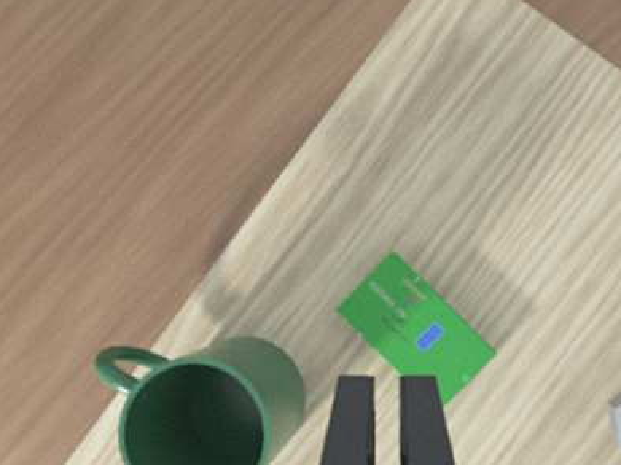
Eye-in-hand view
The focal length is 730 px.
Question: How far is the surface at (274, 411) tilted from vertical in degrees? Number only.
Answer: 1

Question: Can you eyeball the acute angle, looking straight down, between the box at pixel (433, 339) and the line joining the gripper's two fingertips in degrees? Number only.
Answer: 45

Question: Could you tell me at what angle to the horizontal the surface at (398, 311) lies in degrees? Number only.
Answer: 0

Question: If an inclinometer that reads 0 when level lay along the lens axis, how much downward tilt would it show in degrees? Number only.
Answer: 80

